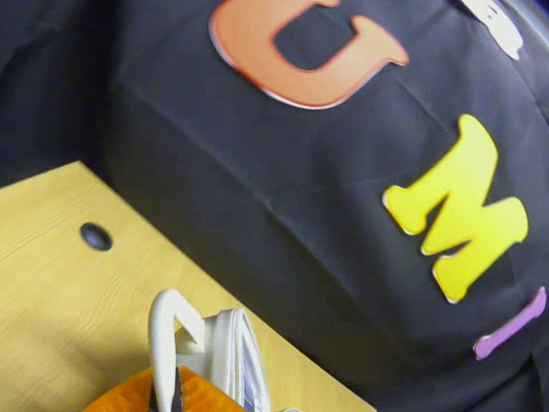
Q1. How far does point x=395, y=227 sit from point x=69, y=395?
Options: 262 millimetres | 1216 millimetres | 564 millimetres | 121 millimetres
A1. 564 millimetres

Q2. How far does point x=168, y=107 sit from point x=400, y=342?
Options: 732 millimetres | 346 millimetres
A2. 732 millimetres

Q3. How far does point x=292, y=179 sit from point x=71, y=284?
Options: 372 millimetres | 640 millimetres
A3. 372 millimetres

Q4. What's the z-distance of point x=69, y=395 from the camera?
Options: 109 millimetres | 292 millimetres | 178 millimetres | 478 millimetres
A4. 178 millimetres

